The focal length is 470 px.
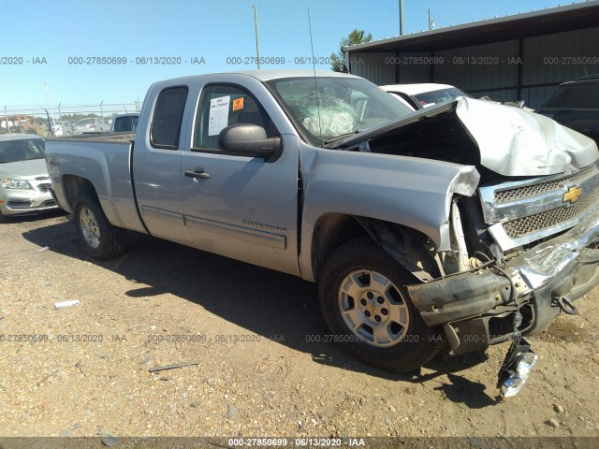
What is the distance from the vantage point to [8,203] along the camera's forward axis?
8.59 m

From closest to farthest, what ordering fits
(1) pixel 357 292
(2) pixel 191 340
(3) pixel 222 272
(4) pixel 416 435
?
(4) pixel 416 435
(1) pixel 357 292
(2) pixel 191 340
(3) pixel 222 272

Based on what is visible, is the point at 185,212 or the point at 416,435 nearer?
the point at 416,435

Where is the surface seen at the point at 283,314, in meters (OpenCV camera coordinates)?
(-0.14, 0.77, 4.06)

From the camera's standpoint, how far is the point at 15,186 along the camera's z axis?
8641mm

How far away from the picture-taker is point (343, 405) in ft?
9.24

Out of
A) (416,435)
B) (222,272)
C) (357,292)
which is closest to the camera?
(416,435)

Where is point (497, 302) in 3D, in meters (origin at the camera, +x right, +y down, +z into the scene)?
(1.04, 0.41, 2.49)

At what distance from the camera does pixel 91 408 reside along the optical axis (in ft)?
9.69

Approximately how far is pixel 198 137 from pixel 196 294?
1527 mm

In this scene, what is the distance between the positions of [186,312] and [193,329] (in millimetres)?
351

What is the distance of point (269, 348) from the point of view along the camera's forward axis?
11.5 ft

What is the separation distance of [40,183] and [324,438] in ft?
26.7

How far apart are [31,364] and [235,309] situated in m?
1.61

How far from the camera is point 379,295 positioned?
2984 millimetres

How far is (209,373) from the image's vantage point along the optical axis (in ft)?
10.6

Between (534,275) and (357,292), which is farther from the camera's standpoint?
(357,292)

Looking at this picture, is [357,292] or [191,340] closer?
[357,292]

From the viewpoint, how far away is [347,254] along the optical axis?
307 centimetres

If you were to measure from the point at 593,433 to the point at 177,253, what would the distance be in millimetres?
4712

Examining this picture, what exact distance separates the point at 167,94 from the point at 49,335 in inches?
94.2

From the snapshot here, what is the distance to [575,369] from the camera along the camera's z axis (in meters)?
3.02

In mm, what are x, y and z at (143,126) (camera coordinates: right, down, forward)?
(-1535, -964, 4676)
